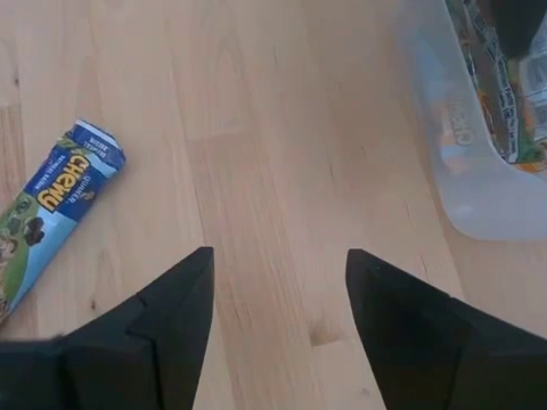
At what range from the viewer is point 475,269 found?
223 millimetres

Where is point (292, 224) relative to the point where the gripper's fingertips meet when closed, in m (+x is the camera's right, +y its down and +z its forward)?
(0.007, -0.007, 0.107)

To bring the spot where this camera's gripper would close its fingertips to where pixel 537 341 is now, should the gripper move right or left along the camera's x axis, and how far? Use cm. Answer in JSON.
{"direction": "right", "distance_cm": 4.0}

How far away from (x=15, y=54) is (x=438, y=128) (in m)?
0.268

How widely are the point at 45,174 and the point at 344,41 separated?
204mm

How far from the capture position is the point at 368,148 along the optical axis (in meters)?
0.234

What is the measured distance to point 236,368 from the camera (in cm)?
19.3

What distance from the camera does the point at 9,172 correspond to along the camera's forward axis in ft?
0.668

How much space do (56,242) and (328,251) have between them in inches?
5.89

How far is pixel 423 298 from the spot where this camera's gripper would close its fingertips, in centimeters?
4.4

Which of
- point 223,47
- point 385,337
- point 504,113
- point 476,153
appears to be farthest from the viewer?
point 223,47

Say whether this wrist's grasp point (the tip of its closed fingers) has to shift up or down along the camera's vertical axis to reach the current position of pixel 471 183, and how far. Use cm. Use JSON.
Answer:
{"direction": "up", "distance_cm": 3.0}

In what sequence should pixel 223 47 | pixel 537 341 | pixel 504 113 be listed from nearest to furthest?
pixel 537 341, pixel 504 113, pixel 223 47

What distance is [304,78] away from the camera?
0.790 feet

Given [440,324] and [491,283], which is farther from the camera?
[491,283]

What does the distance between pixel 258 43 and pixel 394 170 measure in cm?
12.1

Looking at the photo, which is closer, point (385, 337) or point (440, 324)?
point (440, 324)

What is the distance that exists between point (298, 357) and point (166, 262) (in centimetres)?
8.8

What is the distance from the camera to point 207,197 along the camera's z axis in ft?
0.703

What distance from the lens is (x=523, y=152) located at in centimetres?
21.0

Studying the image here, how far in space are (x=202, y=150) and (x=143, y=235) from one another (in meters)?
0.061

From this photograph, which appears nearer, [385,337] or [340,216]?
[385,337]

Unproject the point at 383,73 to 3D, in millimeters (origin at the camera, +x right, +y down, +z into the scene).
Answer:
(73, -88, 249)

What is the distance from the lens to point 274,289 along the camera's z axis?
0.675 ft

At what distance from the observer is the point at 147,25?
237 millimetres

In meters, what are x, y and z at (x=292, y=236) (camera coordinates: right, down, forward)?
(0.010, 0.018, 0.214)

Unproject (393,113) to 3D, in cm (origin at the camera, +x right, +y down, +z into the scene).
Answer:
(7.7, -5.9, 24.2)
